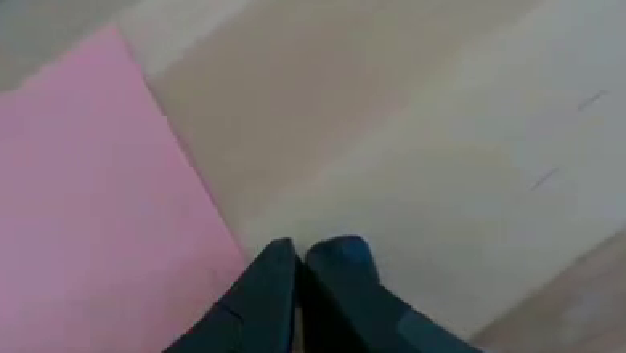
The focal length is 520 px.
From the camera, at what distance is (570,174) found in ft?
0.309

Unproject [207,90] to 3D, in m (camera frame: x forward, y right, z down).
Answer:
(0.110, -0.023, -0.018)

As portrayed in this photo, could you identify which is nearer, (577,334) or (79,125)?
(577,334)

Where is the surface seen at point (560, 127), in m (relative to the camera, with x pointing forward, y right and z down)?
(0.096, 0.042, -0.008)

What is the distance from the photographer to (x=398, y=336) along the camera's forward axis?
0.221 ft

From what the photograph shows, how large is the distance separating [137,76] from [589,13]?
90mm

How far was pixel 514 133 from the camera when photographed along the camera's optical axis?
0.097 metres

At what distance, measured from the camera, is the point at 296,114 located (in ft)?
0.345

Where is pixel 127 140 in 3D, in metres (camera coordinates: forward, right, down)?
(0.112, -0.042, -0.008)

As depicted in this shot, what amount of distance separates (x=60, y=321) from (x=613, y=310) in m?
0.106

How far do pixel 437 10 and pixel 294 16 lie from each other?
0.028 metres

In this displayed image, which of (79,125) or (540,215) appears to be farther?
(79,125)

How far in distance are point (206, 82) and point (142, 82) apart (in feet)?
0.052

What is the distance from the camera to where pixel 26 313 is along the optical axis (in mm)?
109

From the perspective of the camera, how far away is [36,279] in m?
0.110

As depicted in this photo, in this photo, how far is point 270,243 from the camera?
0.333 feet

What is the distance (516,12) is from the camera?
0.329 ft

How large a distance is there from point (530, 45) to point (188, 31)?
6.8 centimetres

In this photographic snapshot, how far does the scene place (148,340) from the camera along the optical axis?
10.4cm

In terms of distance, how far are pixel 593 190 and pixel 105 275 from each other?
9.5cm
